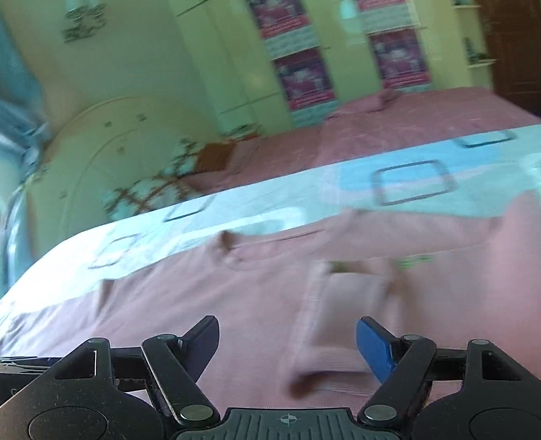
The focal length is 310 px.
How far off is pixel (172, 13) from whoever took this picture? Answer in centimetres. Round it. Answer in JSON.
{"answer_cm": 209}
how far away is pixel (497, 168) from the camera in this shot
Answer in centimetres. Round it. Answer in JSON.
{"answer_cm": 34}
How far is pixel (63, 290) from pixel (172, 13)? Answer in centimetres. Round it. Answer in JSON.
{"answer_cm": 245}
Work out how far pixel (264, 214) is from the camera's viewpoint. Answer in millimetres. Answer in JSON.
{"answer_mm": 475}
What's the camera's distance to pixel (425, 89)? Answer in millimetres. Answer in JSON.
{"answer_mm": 2030}
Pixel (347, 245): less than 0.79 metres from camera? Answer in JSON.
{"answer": true}
